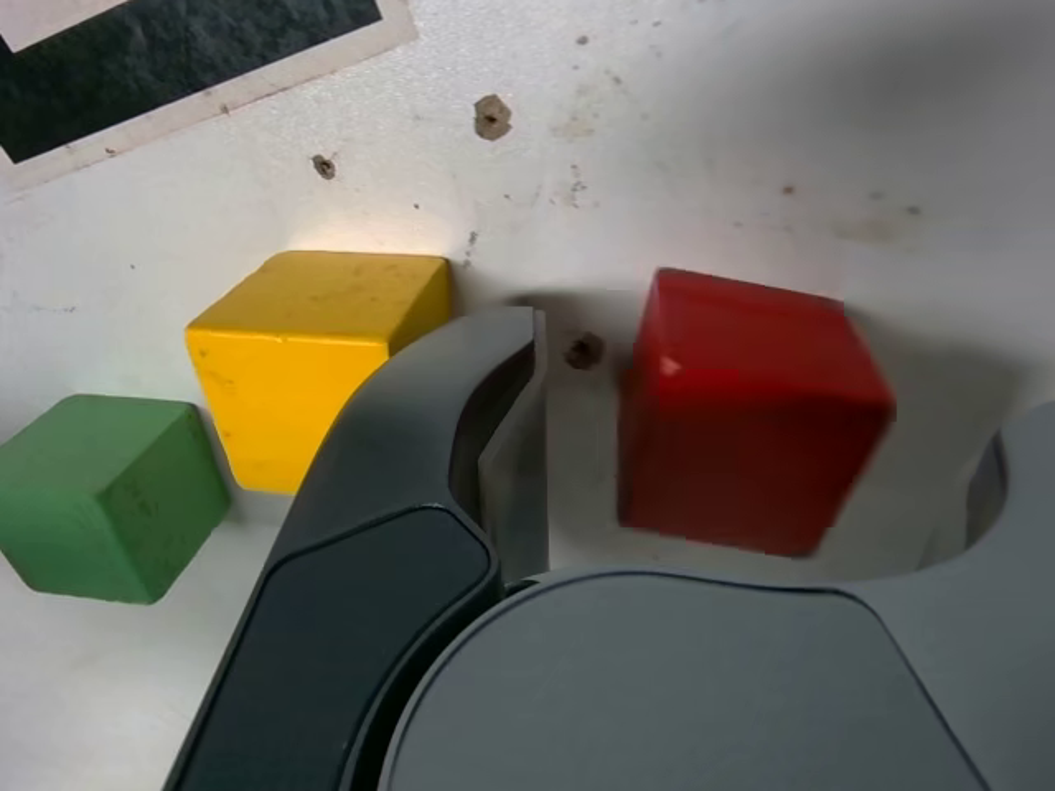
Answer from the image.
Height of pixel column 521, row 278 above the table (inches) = 0.0
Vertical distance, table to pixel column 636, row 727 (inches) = 4.3
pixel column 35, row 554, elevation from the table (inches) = 1.7
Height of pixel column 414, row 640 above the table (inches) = 4.0
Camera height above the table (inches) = 5.4
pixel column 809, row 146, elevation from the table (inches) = 0.0
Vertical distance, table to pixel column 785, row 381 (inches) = 1.5
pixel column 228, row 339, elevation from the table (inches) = 1.4
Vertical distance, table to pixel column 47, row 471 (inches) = 1.3
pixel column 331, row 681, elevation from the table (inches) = 4.2
